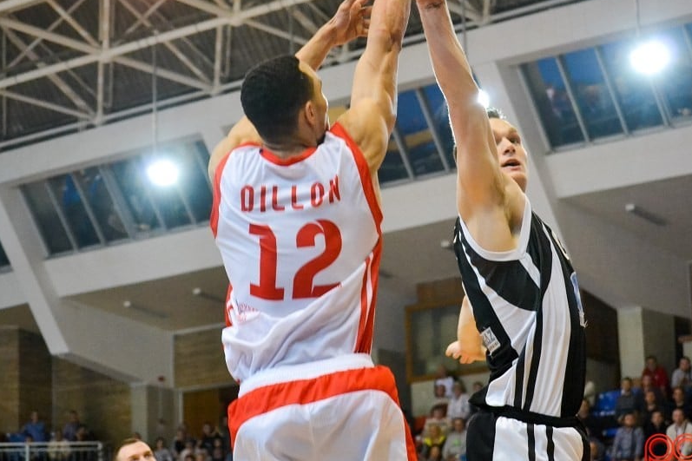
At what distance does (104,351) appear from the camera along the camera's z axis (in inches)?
1213

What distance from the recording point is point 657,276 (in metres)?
26.4

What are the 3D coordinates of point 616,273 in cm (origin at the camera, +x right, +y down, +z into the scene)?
(514, 81, 2478)

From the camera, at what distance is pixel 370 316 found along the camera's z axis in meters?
4.55

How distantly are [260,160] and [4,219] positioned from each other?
25.2 m

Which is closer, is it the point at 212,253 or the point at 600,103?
the point at 600,103

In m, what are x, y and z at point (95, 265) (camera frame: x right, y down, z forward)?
(-5.47, 0.76, 28.73)

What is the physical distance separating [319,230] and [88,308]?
86.2ft

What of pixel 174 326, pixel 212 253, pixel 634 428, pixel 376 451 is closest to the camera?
pixel 376 451

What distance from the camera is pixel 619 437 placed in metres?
19.7

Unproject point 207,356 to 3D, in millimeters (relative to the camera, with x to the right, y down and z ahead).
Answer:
(-3390, 3093, 32305)

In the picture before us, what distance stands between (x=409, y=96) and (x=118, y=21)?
5989mm

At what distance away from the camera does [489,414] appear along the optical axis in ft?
16.6

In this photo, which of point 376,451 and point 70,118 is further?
point 70,118

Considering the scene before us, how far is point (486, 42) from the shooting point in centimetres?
2212

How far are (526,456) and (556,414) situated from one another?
8.2 inches

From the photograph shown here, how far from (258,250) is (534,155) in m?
18.7

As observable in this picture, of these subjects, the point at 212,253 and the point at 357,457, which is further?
the point at 212,253

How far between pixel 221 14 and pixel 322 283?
62.9ft

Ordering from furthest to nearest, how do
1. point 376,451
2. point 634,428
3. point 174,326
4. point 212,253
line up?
point 174,326 → point 212,253 → point 634,428 → point 376,451

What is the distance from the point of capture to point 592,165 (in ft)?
74.6

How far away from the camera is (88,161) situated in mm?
27291

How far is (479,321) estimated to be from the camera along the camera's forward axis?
16.8 feet
